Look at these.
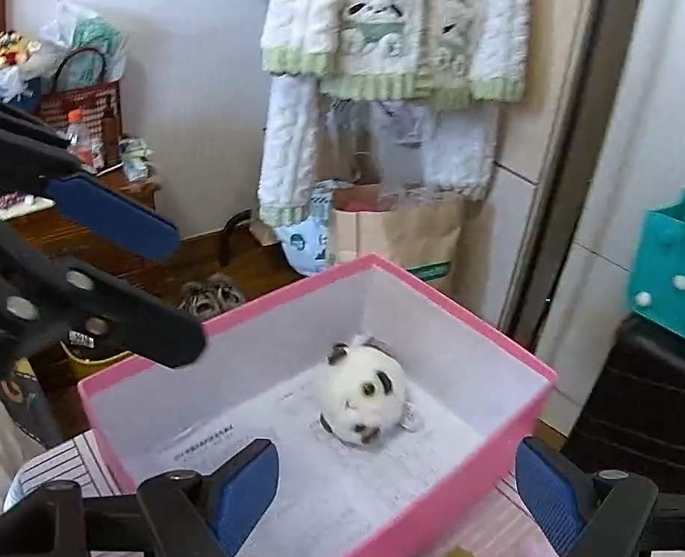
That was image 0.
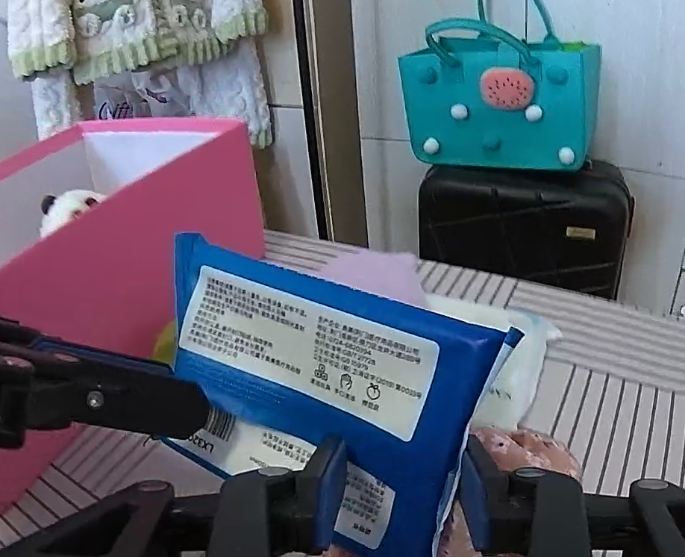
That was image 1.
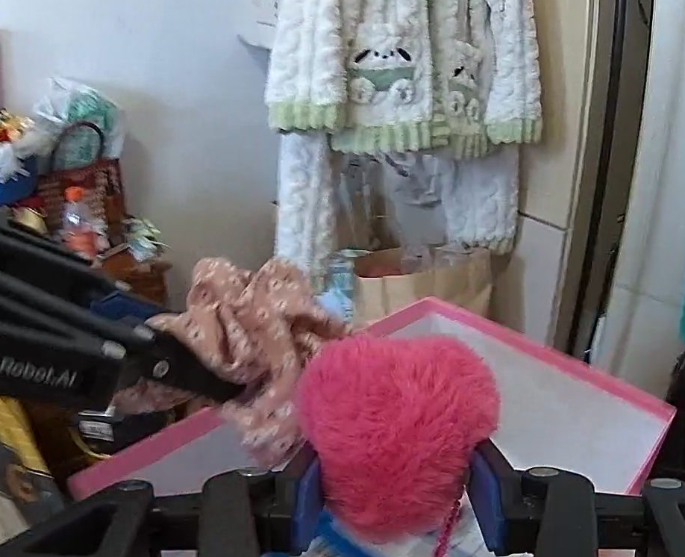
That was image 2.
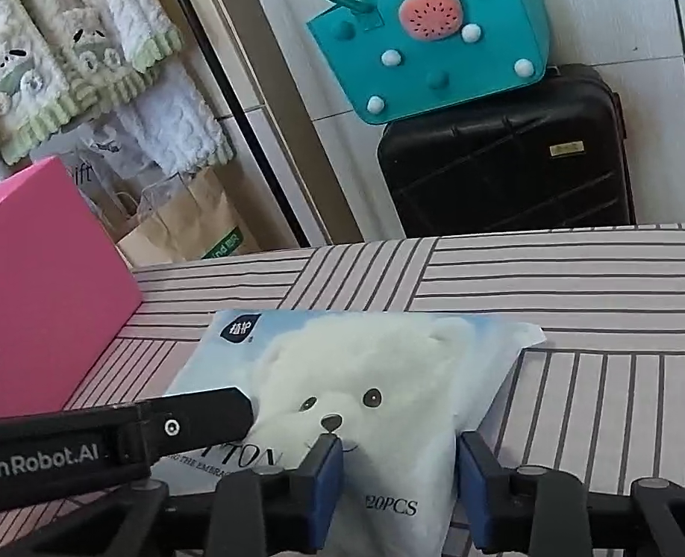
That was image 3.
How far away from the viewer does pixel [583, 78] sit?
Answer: 71 centimetres.
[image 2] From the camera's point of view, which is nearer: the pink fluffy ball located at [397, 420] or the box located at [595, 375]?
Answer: The pink fluffy ball.
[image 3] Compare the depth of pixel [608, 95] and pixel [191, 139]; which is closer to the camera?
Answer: Pixel [608, 95].
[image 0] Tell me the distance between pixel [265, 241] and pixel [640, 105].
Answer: 110 centimetres.
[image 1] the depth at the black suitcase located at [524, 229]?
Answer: 85 centimetres.
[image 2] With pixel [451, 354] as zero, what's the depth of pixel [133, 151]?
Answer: 121 centimetres.
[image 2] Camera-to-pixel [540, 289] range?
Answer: 129 centimetres.
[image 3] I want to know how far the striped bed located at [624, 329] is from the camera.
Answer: 18 centimetres.
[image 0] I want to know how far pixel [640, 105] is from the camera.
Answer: 91 centimetres.
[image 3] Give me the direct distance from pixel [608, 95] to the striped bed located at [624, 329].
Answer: 62 centimetres.
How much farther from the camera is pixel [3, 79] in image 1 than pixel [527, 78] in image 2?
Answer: 30 centimetres.
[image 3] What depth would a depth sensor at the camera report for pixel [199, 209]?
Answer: 121 centimetres.
